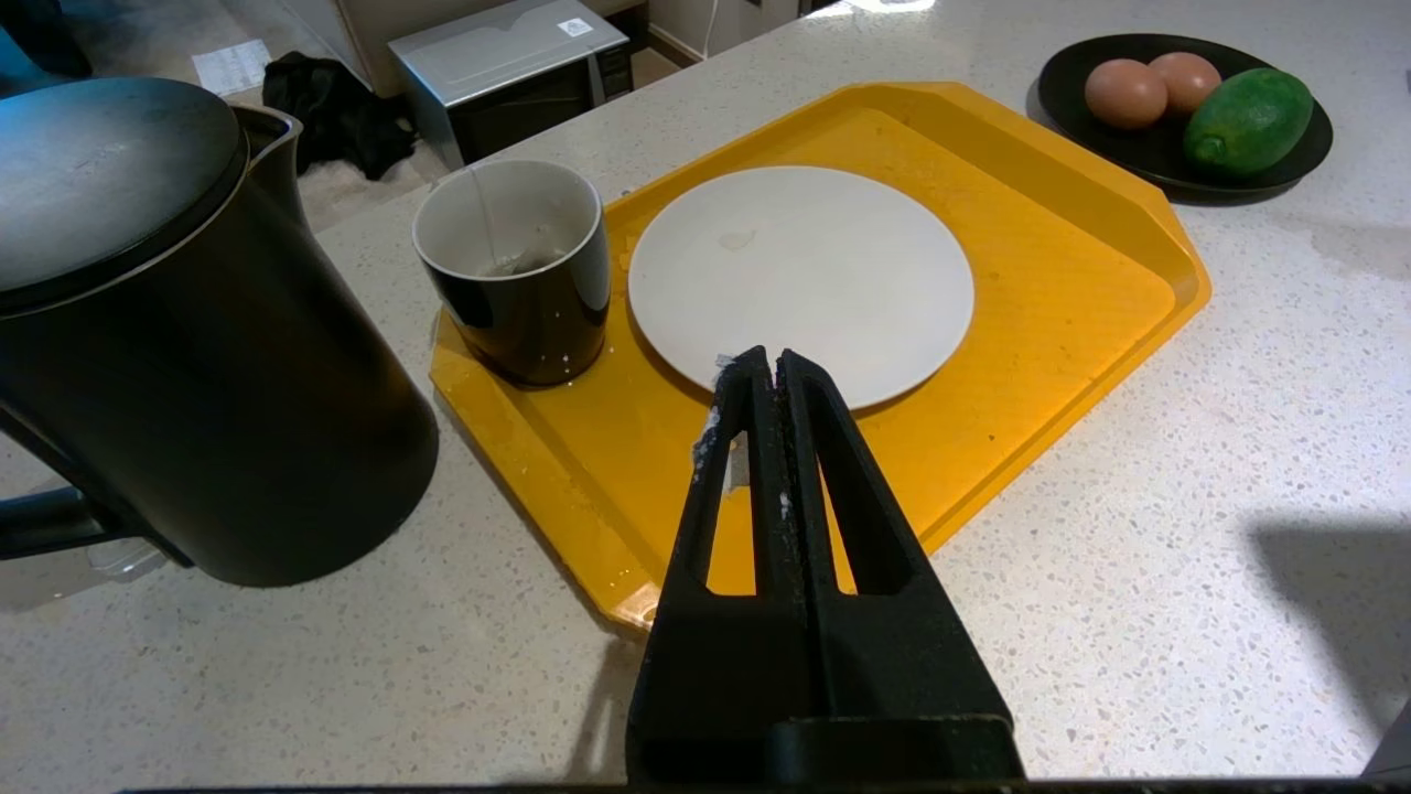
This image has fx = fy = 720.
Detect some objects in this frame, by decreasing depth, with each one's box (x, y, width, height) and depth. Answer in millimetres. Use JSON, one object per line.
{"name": "black cloth", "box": [261, 52, 155, 128], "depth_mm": 1830}
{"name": "silver microwave", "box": [389, 0, 244, 170], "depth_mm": 1605}
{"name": "black bowl", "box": [1038, 34, 295, 168], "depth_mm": 510}
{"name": "brown egg", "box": [1150, 52, 71, 63], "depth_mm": 509}
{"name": "brown egg", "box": [1085, 58, 82, 72], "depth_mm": 507}
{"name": "yellow tray", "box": [431, 83, 779, 543], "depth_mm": 456}
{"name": "green avocado", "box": [1184, 68, 130, 110], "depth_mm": 455}
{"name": "white plate", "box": [628, 167, 345, 242], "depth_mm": 442}
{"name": "black mug", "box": [413, 160, 198, 226], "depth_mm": 388}
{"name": "black kettle", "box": [0, 78, 438, 508], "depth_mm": 233}

